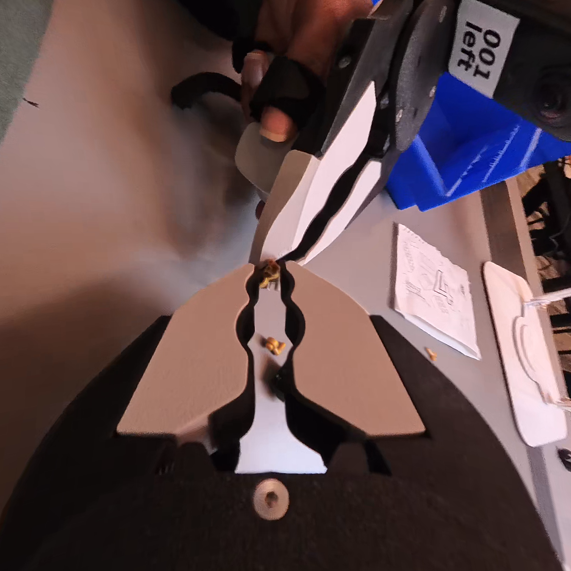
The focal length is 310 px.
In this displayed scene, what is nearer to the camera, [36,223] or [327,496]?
[327,496]

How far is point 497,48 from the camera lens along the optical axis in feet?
0.466

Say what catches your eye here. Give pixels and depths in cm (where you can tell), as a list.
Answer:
- blue plastic bin [458, 142]
- printed paper bag [434, 299]: 30.6 cm

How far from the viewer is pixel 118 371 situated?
0.075m

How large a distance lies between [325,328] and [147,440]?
5.4 centimetres

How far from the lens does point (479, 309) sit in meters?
0.381

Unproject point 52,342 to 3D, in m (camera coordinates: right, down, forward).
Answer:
(-0.096, 0.023, 0.120)

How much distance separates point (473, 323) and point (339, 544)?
0.363 m

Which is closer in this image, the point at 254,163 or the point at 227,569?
the point at 227,569

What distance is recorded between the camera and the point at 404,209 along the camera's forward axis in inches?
13.01

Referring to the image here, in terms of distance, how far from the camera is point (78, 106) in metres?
0.149

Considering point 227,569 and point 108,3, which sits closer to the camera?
point 227,569

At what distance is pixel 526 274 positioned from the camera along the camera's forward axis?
53.1 centimetres

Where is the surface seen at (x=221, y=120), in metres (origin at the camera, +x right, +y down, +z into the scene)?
(-0.044, -0.112, 0.206)

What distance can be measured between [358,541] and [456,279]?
35.4 cm

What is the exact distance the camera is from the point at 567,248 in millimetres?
1583

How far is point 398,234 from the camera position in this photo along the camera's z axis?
304mm

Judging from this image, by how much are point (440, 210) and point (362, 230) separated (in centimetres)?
17.1
